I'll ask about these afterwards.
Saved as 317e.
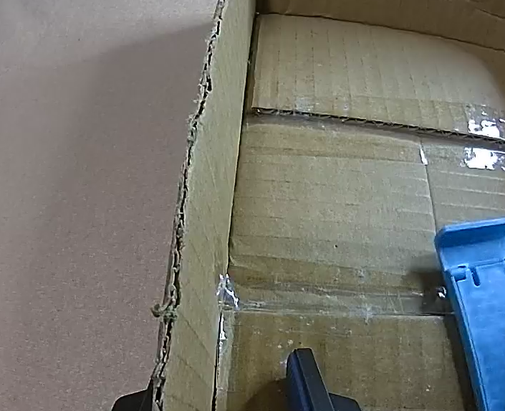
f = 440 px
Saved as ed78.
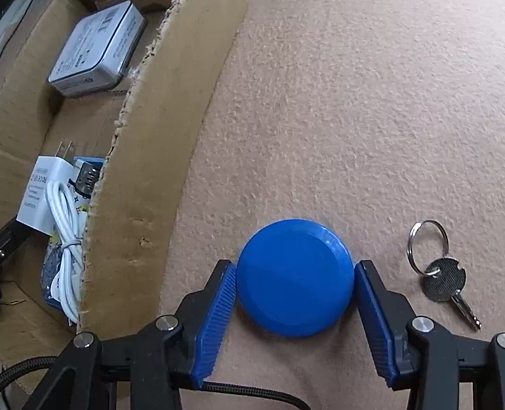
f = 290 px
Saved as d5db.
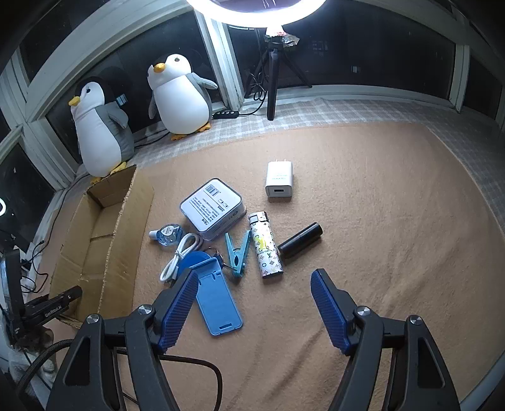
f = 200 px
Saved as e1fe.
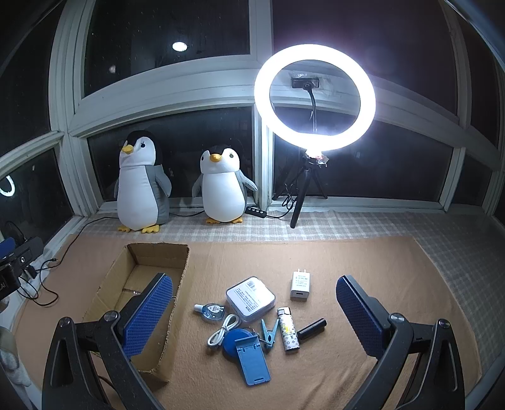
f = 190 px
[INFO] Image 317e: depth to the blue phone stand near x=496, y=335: 12 centimeters
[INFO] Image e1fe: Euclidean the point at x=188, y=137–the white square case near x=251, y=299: 49 centimeters
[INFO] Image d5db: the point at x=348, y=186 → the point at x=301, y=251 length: 12 centimeters
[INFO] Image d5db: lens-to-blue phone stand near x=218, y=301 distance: 18 centimeters
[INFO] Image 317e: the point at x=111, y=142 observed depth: 18 centimeters
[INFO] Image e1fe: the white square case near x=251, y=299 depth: 32 centimeters
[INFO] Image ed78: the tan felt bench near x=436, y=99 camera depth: 12 centimeters
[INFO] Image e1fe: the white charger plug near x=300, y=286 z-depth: 34 centimeters
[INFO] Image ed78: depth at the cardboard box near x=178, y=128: 13 centimeters
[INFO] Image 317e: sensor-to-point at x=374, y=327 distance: 14 centimeters
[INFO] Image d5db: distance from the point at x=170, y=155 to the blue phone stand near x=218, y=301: 34 centimeters
